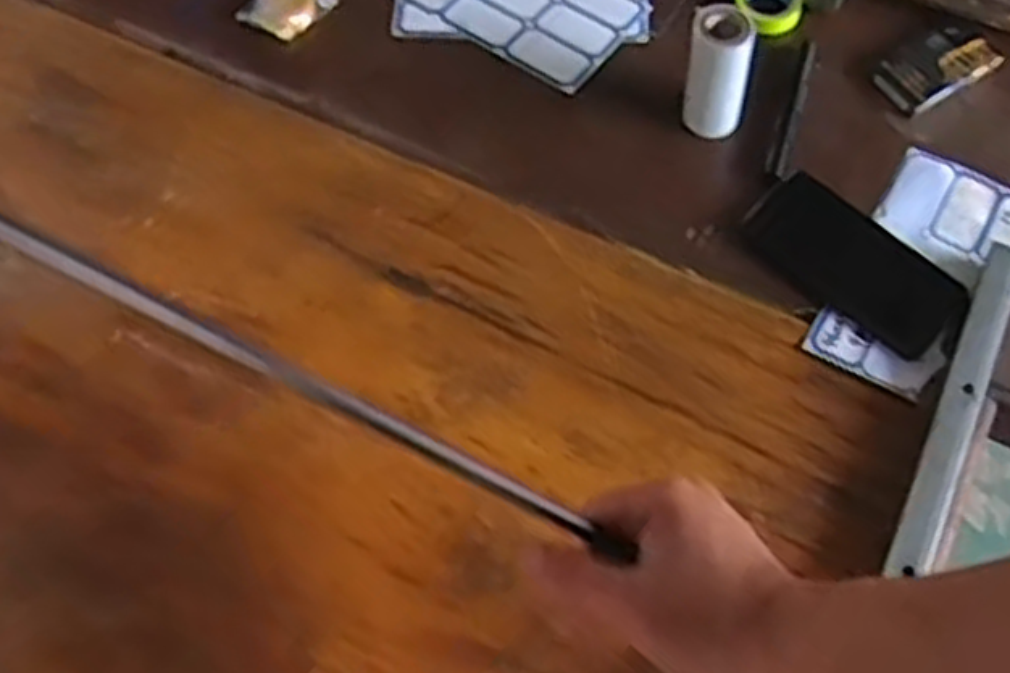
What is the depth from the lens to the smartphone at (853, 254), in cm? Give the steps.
Opposite edges: (760, 198), (946, 333)
Real size across the view: about 16.4 cm
Size in the image = sqrt((946 - 760)^2 + (333 - 198)^2) = 230 px
Focal length: about 1140 px
Depth = focal length * real size / size in the image = 1140 * 16.4 / 230 = 81.3 cm
